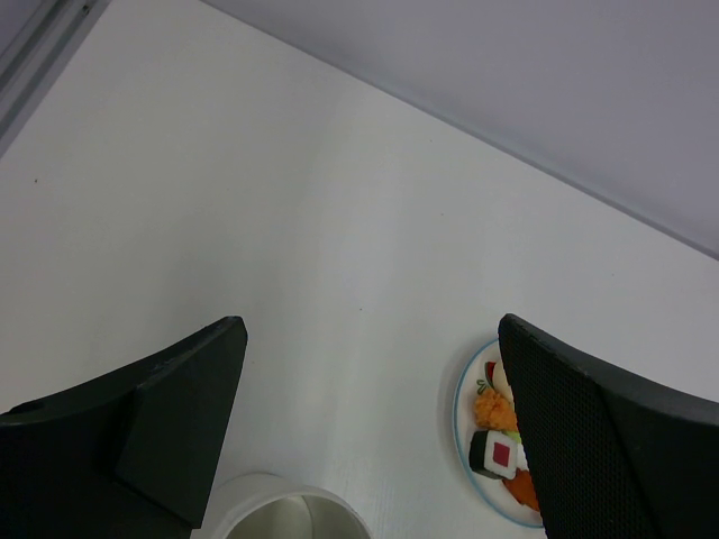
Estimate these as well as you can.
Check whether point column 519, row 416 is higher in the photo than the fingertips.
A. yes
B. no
B
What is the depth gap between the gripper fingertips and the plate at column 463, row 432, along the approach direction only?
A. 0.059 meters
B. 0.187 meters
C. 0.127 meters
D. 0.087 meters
D
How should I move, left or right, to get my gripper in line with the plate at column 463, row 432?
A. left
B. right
B
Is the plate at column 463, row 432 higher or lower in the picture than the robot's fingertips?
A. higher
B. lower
B
